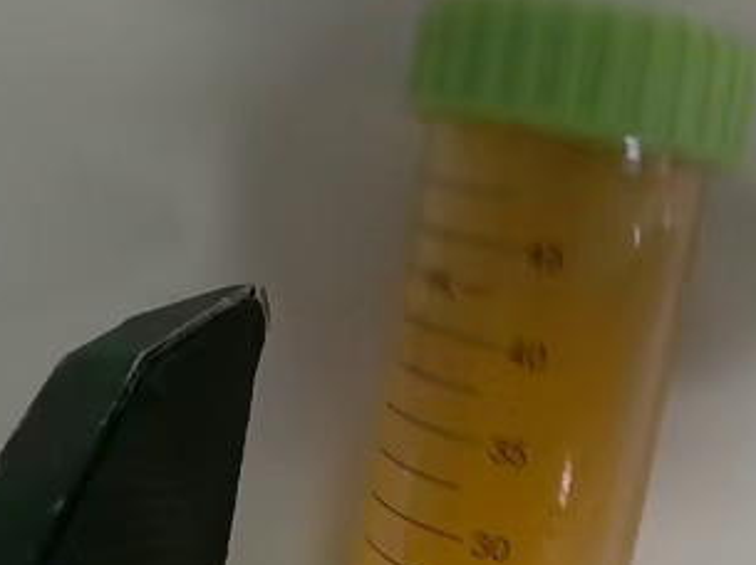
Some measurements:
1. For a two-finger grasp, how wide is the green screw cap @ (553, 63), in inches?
approximately 0.5 in
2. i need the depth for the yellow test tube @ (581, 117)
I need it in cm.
approximately 9.5 cm
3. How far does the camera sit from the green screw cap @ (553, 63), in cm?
approximately 9.5 cm
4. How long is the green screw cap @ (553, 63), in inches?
approximately 1.4 in
